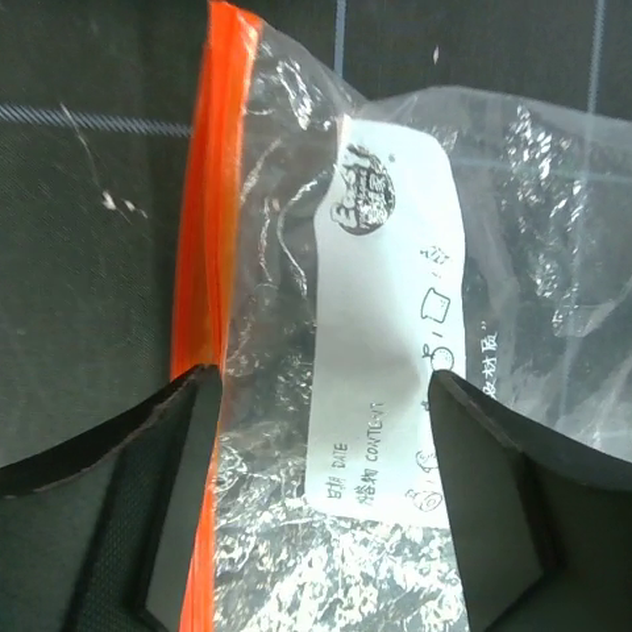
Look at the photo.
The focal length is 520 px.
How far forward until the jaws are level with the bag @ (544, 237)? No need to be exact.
7 cm
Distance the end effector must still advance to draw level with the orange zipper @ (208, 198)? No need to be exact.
5 cm
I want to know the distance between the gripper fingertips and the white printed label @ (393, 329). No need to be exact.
3 cm
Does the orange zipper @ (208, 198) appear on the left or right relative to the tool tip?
Left
